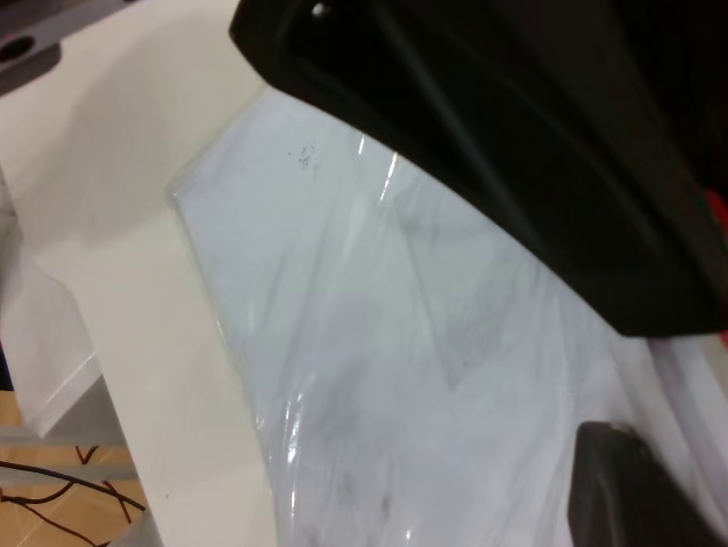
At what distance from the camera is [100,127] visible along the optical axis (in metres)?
0.43

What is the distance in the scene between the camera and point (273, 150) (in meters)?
0.34

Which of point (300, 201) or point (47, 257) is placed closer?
point (300, 201)

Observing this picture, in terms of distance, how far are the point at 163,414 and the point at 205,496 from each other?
0.159ft

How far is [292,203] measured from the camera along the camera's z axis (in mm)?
320

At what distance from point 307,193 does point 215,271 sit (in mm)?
66

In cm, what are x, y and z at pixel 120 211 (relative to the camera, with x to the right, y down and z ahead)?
(-13.8, -3.5, 40.4)

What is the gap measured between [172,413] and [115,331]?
0.07 meters

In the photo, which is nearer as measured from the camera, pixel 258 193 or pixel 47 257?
pixel 258 193

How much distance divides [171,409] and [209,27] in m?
0.20

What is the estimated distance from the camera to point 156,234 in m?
0.38

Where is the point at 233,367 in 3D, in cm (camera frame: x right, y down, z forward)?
(-6.0, 4.3, 32.6)

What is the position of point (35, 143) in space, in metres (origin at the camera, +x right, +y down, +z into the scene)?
(-0.216, -0.085, 0.469)

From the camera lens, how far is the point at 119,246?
0.40 meters

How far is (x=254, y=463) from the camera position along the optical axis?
1.020ft

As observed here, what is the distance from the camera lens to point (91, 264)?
1.345 feet

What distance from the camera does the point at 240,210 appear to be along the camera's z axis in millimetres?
342

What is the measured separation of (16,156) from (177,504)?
27.6 cm

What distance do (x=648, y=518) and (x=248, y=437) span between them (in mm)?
244

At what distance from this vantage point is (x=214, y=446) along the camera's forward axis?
0.33 meters
